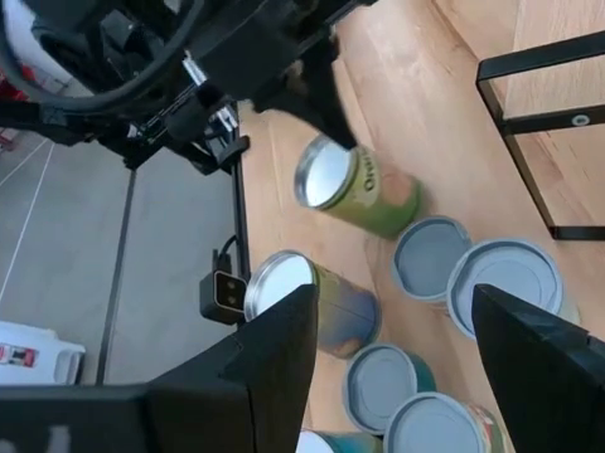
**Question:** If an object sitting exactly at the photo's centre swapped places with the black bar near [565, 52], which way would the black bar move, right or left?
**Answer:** left

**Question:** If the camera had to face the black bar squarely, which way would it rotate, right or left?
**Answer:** right

